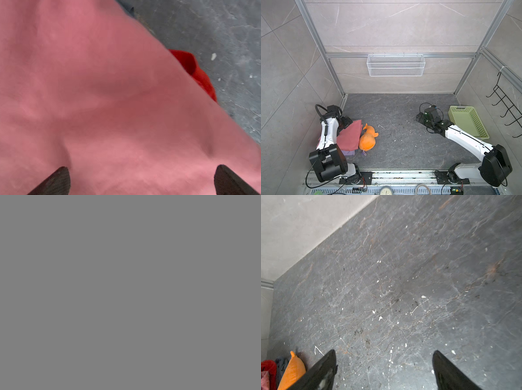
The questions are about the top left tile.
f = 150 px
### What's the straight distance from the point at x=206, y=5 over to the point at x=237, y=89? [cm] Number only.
13.1

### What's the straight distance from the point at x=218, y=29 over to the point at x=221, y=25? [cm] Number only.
0.7

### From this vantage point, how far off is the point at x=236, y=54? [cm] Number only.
21.6

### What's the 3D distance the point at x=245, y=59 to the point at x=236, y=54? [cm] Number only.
1.8

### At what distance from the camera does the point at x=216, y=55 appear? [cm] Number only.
21.4

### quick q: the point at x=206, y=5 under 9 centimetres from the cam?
nope

